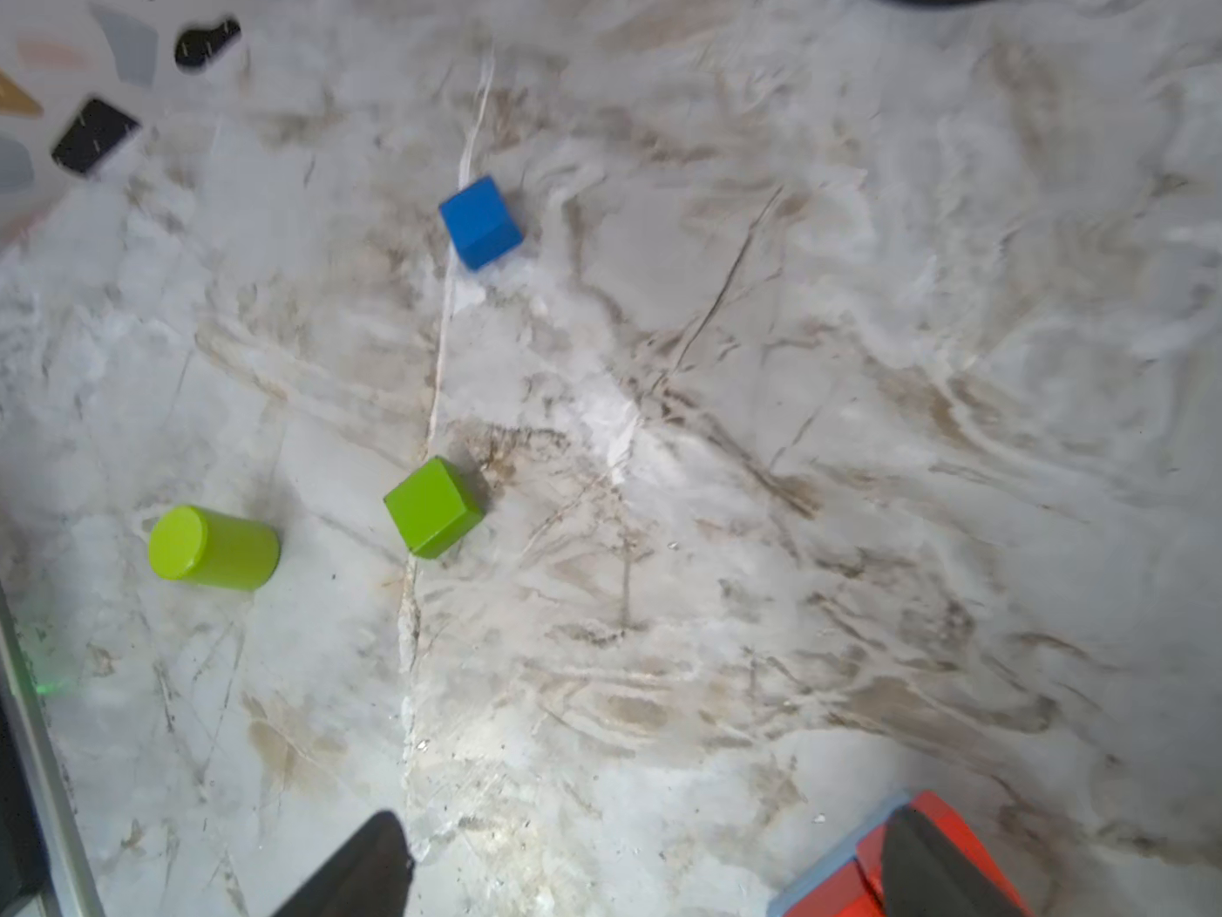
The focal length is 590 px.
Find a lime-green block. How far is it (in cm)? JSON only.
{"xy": [434, 512], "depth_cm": 24.3}
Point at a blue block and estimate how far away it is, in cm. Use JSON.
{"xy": [480, 224], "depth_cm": 27.2}
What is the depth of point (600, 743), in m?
0.223
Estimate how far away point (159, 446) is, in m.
0.304
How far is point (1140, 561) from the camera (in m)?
0.199
